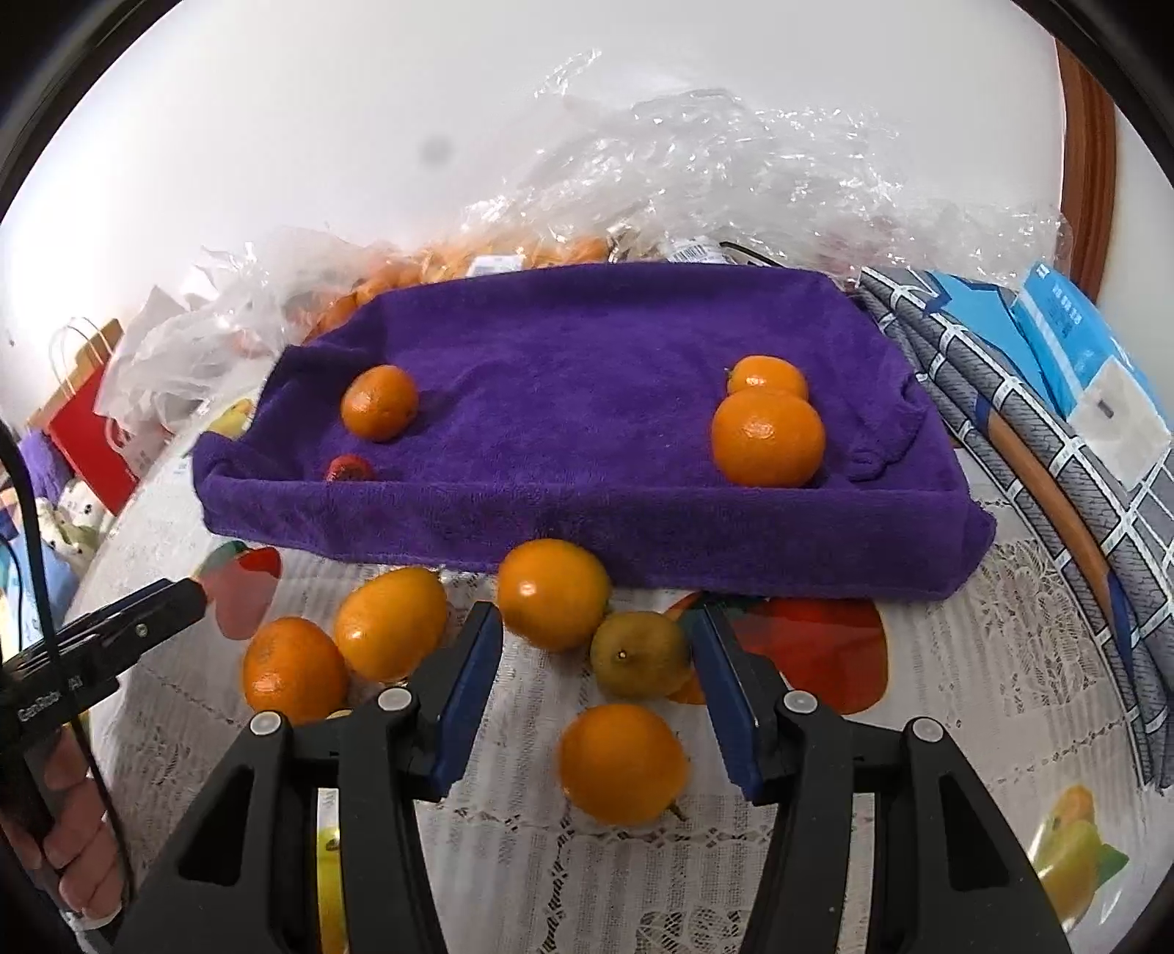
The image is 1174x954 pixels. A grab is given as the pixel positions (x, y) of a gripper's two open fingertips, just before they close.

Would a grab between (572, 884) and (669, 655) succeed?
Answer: No

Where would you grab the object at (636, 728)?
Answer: [[553, 806], [688, 727]]

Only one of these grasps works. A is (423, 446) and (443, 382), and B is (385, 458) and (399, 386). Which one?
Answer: B

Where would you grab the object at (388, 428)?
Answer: [[324, 445], [454, 393]]

